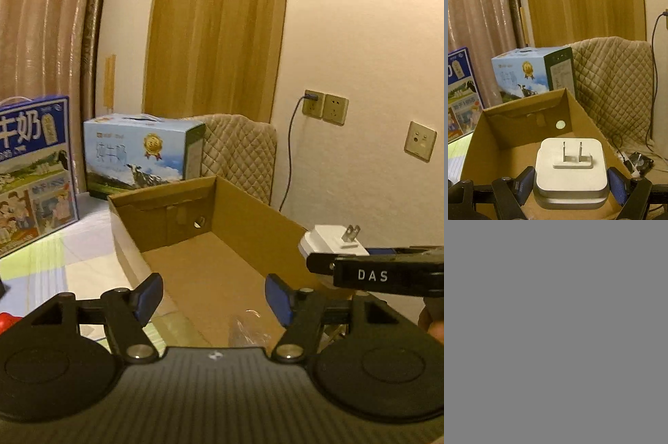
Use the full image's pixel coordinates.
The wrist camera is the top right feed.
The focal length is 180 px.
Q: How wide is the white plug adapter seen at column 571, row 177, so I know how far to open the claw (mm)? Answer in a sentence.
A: In reality, the white plug adapter seen at column 571, row 177 is 50 mm wide.
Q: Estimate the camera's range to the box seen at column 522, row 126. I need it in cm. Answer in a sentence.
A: In this image, the depth of the box seen at column 522, row 126 is roughly 45.0 cm.
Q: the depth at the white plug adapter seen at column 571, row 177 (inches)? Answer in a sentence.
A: The camera sees the white plug adapter seen at column 571, row 177 at a depth of 4.8 in.
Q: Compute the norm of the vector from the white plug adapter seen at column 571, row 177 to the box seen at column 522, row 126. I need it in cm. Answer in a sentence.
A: The white plug adapter seen at column 571, row 177 and the box seen at column 522, row 126 are 35.3 cm apart.
